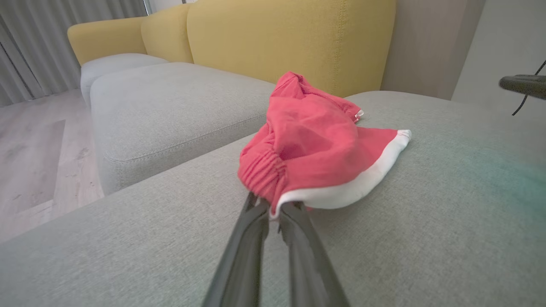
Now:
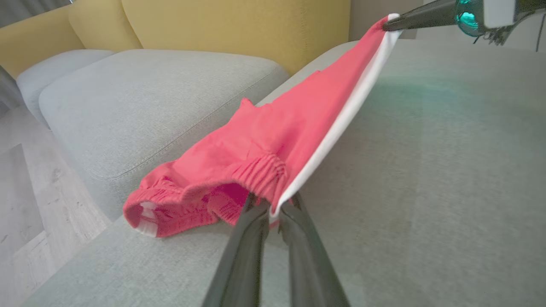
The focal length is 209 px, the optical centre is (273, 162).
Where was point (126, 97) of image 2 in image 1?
[160, 96]
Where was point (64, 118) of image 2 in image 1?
[103, 103]
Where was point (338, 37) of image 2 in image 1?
[368, 85]
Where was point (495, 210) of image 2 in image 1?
[484, 281]
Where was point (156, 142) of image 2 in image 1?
[170, 139]
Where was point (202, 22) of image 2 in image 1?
[247, 50]
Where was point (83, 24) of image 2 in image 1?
[151, 34]
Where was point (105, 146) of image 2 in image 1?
[125, 132]
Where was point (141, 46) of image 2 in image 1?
[193, 61]
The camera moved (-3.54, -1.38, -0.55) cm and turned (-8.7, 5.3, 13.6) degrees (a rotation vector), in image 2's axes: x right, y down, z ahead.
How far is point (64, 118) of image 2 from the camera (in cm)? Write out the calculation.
Match in image 1: (103, 103)
Lens distortion: too large to triangulate
Depth by eye ~ 56.3 cm
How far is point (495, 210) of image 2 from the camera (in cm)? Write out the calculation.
Match in image 1: (484, 281)
Lens distortion: too large to triangulate
Depth by eye ~ 15.6 cm
